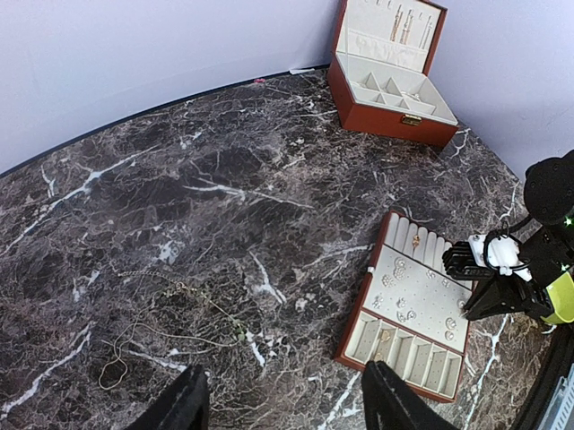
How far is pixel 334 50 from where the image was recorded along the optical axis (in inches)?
21.94

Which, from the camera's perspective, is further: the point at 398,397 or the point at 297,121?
the point at 297,121

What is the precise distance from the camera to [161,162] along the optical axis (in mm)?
399

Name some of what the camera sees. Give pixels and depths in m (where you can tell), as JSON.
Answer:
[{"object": "reddish-brown box", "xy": [386, 81], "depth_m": 0.597}, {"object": "cream-lined tray", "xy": [446, 308], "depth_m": 0.327}, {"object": "yellow-green bowl", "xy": [563, 300]}]

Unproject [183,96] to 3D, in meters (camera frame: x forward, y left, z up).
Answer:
(0.500, 0.171, 0.212)

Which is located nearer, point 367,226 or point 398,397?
point 398,397

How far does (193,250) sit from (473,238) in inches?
11.71

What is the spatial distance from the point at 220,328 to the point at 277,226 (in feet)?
0.468

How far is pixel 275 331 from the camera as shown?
1.000ft

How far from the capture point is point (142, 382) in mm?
248

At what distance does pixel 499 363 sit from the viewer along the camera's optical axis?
0.316m

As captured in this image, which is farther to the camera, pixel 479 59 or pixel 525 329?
pixel 479 59

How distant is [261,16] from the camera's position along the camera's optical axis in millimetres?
460

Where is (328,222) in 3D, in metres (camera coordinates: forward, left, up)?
(0.393, -0.063, -0.009)

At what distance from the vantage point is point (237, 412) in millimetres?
252

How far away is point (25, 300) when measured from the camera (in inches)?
10.17

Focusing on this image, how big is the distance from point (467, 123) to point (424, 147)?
0.990ft

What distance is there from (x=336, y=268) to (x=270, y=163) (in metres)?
0.175
